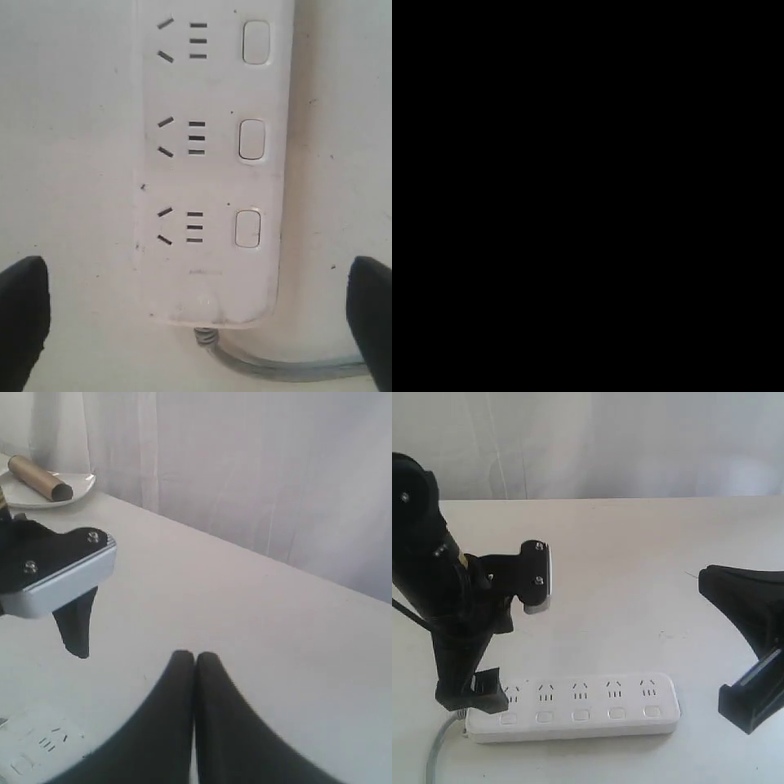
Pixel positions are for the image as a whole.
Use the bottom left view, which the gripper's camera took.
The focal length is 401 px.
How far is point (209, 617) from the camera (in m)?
0.583
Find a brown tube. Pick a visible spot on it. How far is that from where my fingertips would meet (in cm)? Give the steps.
Where the fingertips would meet: at (193, 678), depth: about 12.0 cm
Brown tube: at (37, 478), depth: about 86.4 cm
Ahead = object depth - fingertip depth = 86.4 - 12.0 = 74.4 cm
Right of the fingertips: about -33.6 cm
Down from the fingertips: about -23.2 cm
Total distance = sqrt(ahead^2 + right^2 + down^2) = sqrt(74.4^2 + (-33.6)^2 + (-23.2)^2) = 84.9 cm
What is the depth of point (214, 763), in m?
0.065
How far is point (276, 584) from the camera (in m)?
0.665
